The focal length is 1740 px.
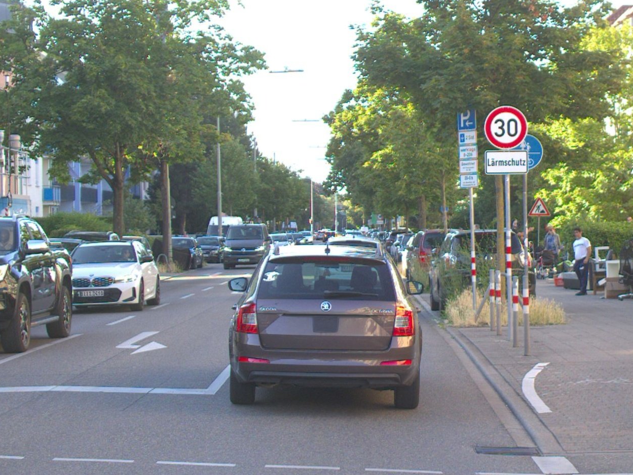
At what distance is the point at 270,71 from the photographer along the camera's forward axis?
194ft

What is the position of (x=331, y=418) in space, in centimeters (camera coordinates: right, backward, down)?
(13, -1495, 155)

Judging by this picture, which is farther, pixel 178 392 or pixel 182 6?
pixel 182 6

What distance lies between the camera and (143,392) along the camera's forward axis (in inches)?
663

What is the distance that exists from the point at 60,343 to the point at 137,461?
12309 mm

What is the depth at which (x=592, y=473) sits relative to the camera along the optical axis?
1205 cm

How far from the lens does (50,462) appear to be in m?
11.7

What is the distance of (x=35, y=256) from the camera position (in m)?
23.1

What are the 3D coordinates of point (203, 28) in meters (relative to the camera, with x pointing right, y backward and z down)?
(-3.61, -55.79, -6.64)

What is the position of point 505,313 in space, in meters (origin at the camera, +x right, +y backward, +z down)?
(2.92, -26.79, 1.16)

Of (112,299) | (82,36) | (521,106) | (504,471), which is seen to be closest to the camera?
(504,471)

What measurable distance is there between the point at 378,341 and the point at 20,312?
879cm

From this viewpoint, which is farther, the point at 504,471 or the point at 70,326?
the point at 70,326

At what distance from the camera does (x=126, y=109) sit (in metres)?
53.4

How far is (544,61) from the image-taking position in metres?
29.1

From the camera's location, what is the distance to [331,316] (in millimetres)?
14485

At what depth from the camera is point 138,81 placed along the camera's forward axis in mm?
54123

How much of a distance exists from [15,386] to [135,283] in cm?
1758

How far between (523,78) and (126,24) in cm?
2566

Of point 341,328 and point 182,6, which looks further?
point 182,6

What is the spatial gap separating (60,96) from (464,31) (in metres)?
28.3

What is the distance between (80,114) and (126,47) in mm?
2518

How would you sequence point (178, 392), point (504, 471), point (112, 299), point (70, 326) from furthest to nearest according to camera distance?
point (112, 299), point (70, 326), point (178, 392), point (504, 471)
